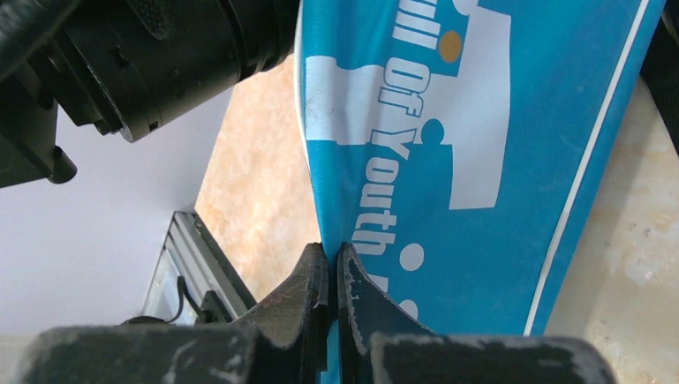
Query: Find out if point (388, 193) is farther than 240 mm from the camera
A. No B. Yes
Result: A
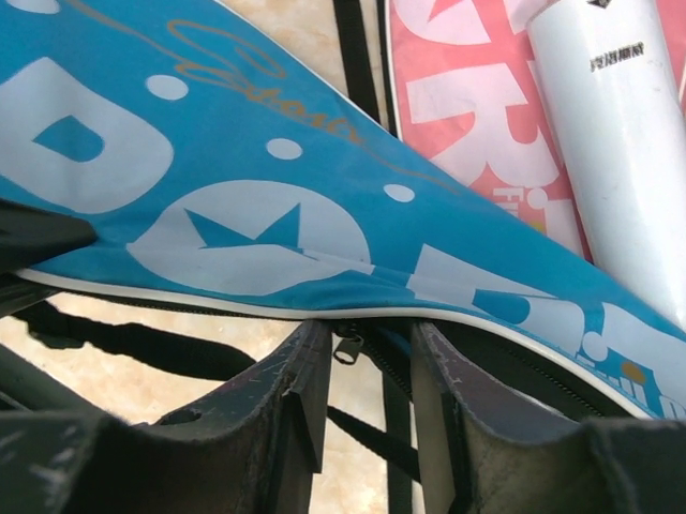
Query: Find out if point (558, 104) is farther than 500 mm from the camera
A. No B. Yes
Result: A
